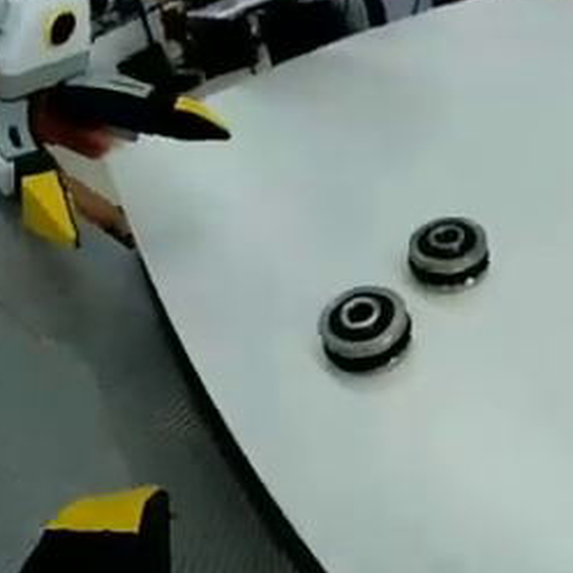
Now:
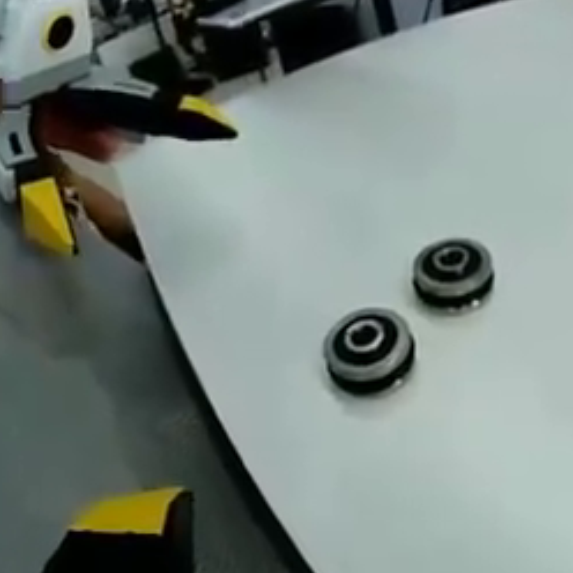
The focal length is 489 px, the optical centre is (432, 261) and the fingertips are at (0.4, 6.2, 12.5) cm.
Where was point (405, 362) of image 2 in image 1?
[401, 340]
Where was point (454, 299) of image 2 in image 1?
[449, 276]
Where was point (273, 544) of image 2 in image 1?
[270, 529]
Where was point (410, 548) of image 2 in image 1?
[411, 532]
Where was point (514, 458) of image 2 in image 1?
[514, 440]
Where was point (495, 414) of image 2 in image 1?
[494, 394]
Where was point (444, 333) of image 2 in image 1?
[440, 311]
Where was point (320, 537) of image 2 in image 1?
[318, 519]
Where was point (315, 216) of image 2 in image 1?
[307, 199]
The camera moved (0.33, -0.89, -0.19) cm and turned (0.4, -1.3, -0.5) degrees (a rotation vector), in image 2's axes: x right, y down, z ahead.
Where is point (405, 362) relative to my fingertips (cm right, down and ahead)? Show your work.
Same point in image 1: (401, 340)
Lens distortion: small
With the camera's turn undone = (401, 340) rotated by (-0.4, 1.3, 0.5) degrees = (411, 343)
Disparity in y = 343 − 362 = -19 px
Pixels from centre = 343 − 261 = 82 px
Depth = (focal length × move down − pixels from centre × move ahead) ÷ disparity = (489 × (-0.89) − 82 × (-0.19)) ÷ (-19) = (-435.21 − (-15.58)) ÷ (-19) = -419.63 ÷ (-19) = 22.1 cm
Right of the camera = (x − centre x) × depth ÷ focal length = (405 − 432) × 22.1 ÷ 489 = -1.2 cm
Down from the camera = (y − centre y) × depth ÷ focal length = (362 − 261) × 22.1 ÷ 489 = 4.6 cm
From the fingertips = (right, down, depth) − fingertips = (-1.2, 4.6, 22.1) − (0.4, 6.2, 12.5) = (-1.6, -1.6, 9.6) cm
Between the fingers? no
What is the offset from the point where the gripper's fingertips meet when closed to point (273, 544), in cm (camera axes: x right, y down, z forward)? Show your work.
Same point in image 1: (270, 529)
Lens distortion: too large to triangulate
Depth by eye ≈ 17.8 cm
Right of the camera ≈ -6.9 cm
Down from the camera ≈ 12.2 cm
From the fingertips = (right, down, depth) − fingertips = (-6.9, 12.2, 17.8) − (0.4, 6.2, 12.5) = (-7.3, 6.0, 5.3) cm
Between the fingers? no
